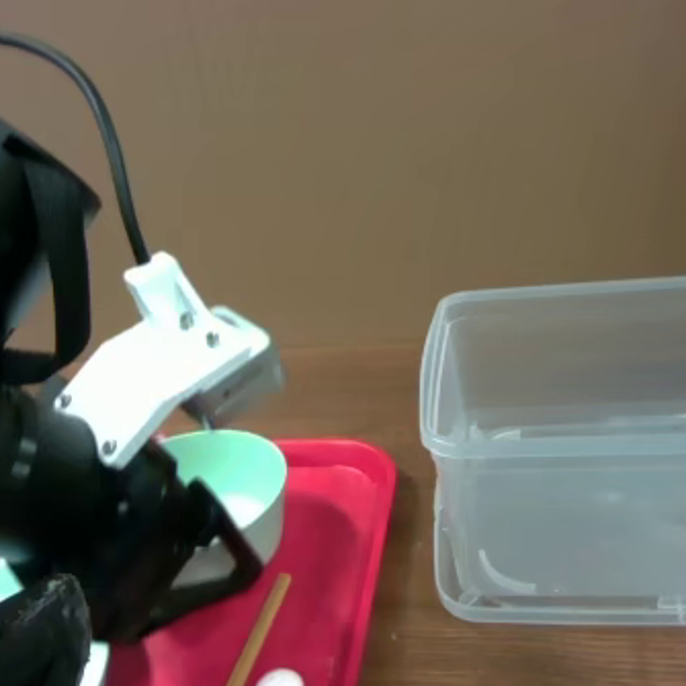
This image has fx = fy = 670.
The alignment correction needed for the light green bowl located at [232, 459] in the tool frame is 4 inches to the left and 6 inches down.
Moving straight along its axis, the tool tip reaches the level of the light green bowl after 10 inches.
